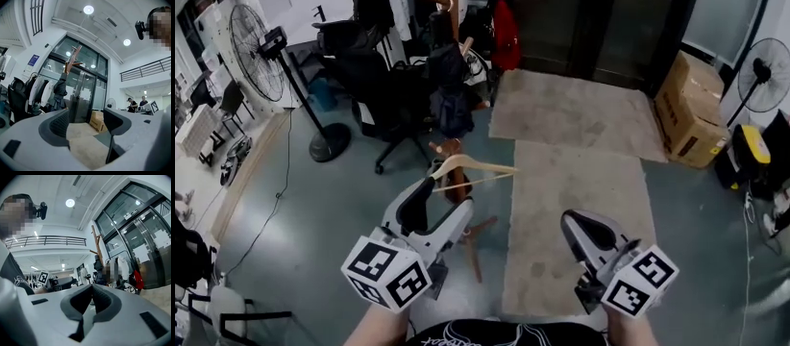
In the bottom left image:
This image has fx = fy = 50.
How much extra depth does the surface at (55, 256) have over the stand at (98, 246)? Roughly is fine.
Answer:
About 2.3 m further away.
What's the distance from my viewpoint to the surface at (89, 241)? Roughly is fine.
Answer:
It's 3.1 m away.
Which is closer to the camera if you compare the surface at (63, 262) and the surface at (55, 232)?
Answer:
The surface at (55, 232).
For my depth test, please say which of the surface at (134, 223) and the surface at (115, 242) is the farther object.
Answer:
Looks like the surface at (115, 242).
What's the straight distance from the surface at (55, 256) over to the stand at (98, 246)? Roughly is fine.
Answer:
Just about 2.9 m.
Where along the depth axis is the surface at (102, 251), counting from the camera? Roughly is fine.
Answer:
Maybe 2.2 m.
